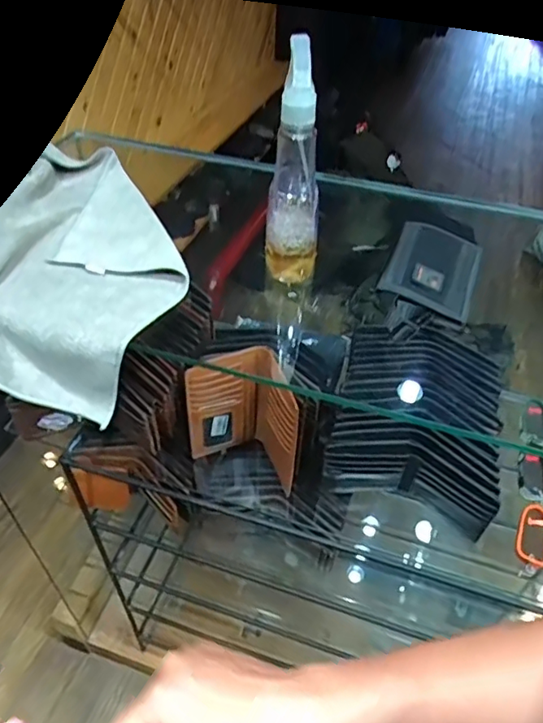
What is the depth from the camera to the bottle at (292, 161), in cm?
53.3
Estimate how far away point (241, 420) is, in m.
0.64
